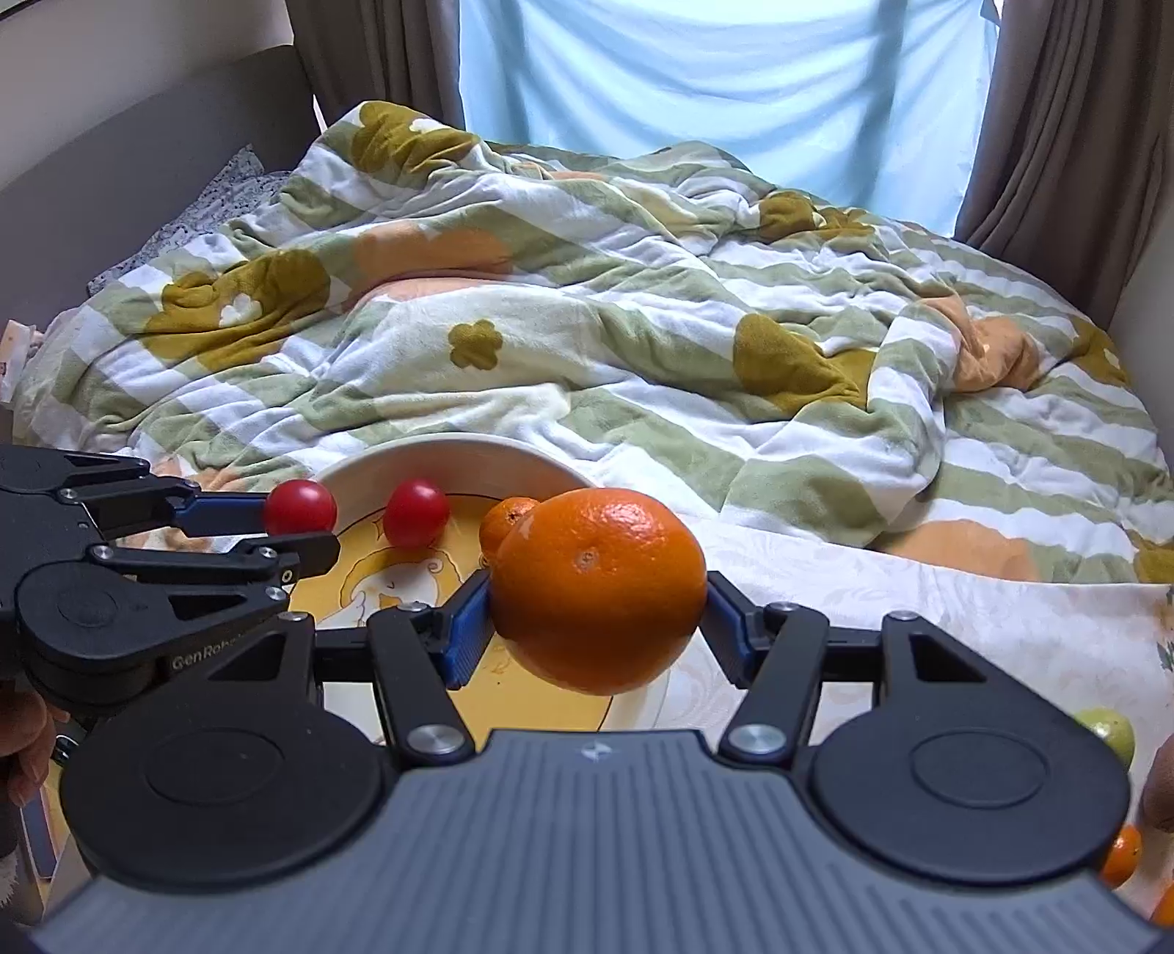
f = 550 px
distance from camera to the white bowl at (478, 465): 10.0 in
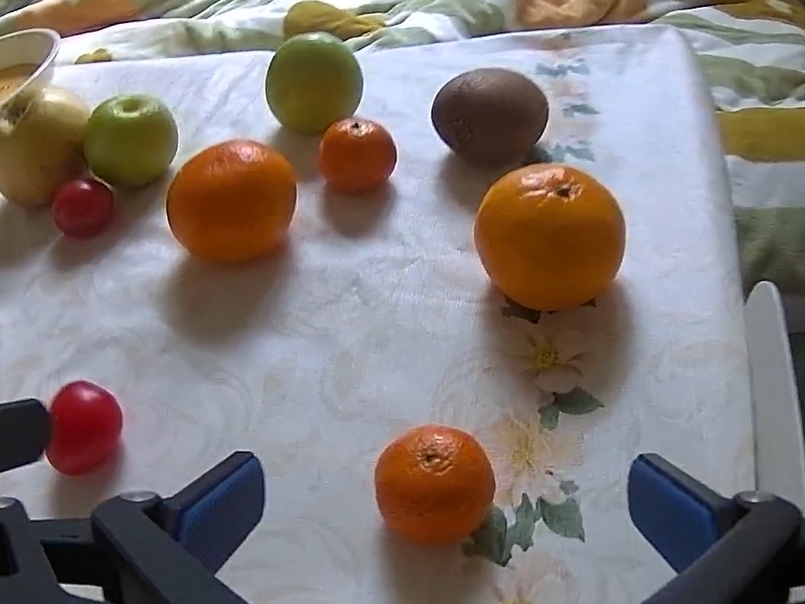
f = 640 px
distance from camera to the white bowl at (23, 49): 16.4 in
